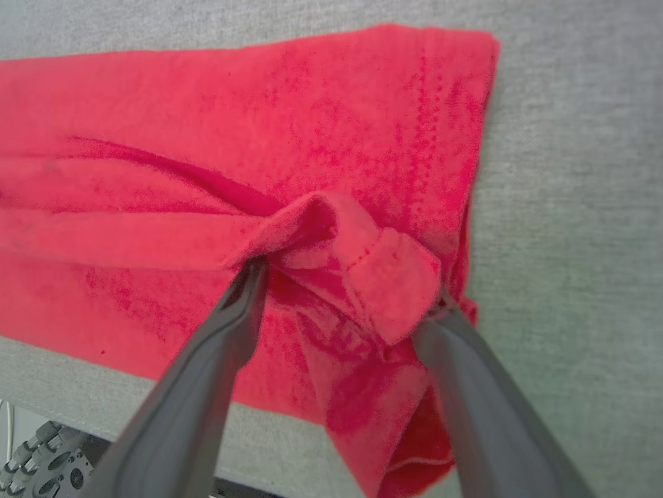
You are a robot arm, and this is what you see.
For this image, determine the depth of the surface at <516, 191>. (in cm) 10 centimetres
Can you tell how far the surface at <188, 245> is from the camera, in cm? 11 centimetres
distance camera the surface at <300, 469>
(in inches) 5 inches
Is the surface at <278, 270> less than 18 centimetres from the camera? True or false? true
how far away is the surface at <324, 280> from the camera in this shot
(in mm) 102 millimetres
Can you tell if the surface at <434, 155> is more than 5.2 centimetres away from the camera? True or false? true
